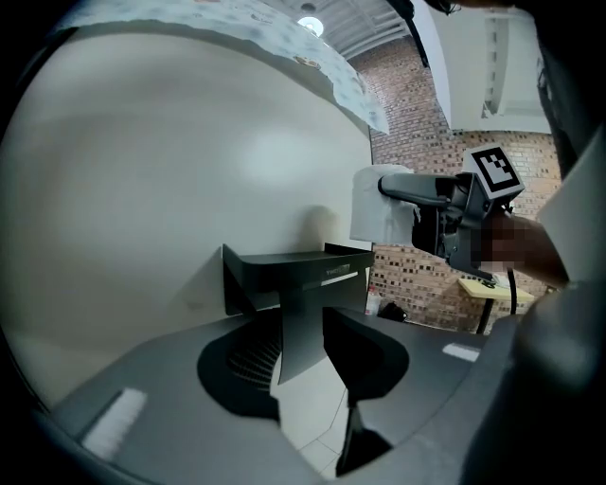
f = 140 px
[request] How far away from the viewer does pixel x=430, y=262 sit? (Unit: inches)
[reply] 58.0 inches
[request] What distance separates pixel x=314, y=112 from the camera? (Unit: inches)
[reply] 9.4 inches
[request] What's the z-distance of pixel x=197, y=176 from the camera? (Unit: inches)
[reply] 5.4 inches
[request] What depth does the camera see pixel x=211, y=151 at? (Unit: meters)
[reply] 0.142 meters
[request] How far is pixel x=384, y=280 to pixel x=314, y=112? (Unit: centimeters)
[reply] 233.2 centimeters
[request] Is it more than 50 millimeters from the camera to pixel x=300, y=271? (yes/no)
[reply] yes
